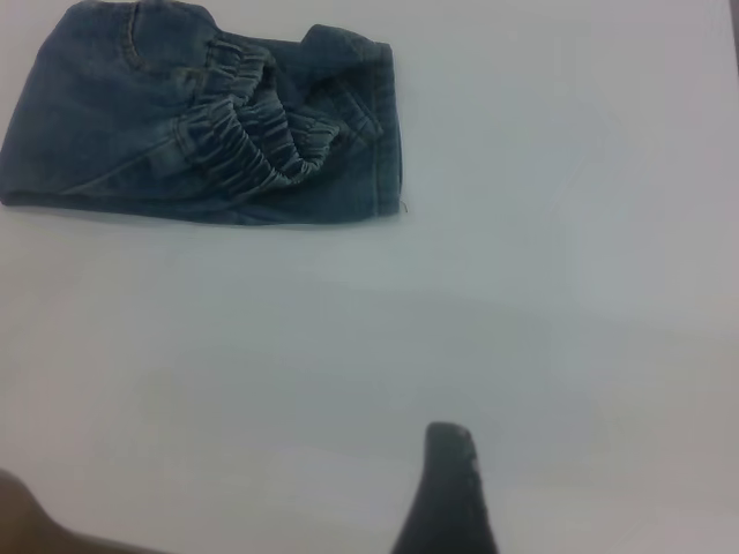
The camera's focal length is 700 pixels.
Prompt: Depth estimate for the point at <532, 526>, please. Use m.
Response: 0.396 m.

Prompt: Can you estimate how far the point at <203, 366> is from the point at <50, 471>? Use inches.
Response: 4.1 in.

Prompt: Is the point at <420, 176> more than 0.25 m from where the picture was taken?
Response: Yes.

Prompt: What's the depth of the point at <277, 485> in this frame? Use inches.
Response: 16.0 in.

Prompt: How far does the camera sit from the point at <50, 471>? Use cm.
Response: 41.5 cm.

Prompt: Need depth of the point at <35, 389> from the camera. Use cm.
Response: 44.2 cm.

